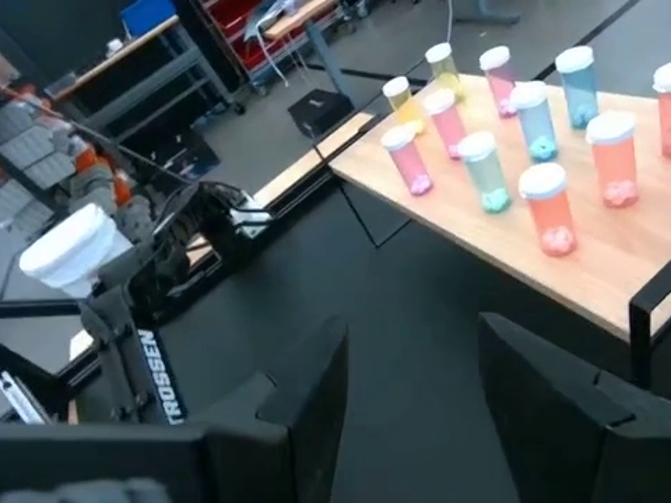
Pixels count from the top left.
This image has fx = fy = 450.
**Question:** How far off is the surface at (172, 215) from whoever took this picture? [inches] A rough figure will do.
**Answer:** 24in

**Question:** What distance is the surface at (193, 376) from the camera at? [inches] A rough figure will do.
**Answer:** 25in

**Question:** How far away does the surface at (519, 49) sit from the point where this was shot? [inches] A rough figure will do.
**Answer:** 106in

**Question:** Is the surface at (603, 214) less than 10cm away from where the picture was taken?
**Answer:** No

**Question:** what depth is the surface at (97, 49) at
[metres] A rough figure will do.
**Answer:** 3.89m

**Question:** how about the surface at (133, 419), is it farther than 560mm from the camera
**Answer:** No

